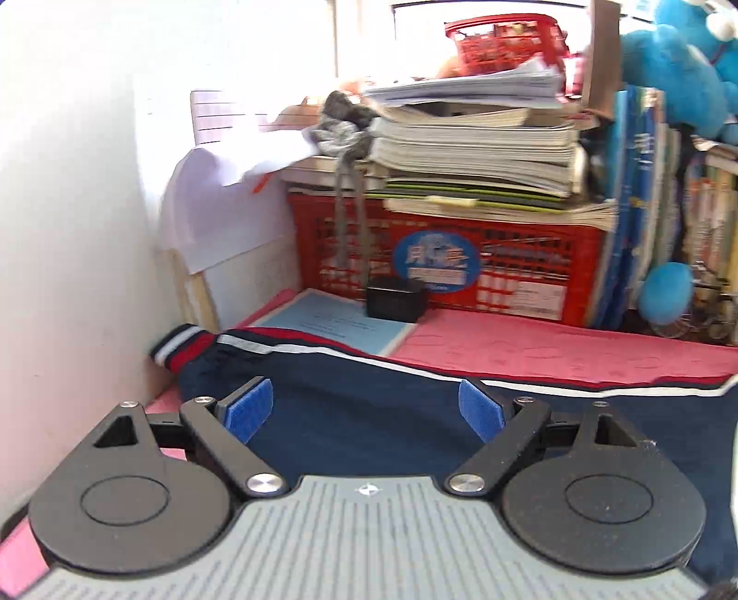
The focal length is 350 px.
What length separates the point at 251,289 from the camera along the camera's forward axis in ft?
1.305

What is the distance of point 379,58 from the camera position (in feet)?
1.740

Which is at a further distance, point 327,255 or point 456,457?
point 327,255

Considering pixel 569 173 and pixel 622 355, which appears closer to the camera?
pixel 569 173

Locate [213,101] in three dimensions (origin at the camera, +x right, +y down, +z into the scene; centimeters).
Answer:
(-17.4, -22.2, 31.3)

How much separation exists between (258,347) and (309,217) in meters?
0.207

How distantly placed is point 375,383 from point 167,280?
0.218m

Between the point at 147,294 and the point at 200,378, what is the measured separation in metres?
0.099

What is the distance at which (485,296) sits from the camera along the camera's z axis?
380 millimetres

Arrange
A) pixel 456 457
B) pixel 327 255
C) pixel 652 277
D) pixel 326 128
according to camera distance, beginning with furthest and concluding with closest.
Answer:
pixel 327 255 → pixel 326 128 → pixel 652 277 → pixel 456 457

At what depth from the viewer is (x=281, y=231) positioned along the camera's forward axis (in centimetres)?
43.2

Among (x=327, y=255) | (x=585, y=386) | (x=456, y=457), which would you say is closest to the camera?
(x=456, y=457)

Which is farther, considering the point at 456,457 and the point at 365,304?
the point at 365,304

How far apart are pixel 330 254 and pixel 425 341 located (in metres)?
0.178

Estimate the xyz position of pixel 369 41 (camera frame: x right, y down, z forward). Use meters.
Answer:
(0.003, -0.482, 0.516)

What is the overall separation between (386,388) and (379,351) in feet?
0.247

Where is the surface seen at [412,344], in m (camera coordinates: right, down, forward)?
(0.043, 0.044, 0.333)

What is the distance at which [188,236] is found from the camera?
0.305m

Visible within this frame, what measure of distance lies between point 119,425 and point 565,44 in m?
0.473

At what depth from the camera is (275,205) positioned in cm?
41.2

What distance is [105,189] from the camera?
0.696 feet

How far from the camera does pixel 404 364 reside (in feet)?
0.892

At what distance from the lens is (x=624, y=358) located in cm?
28.3
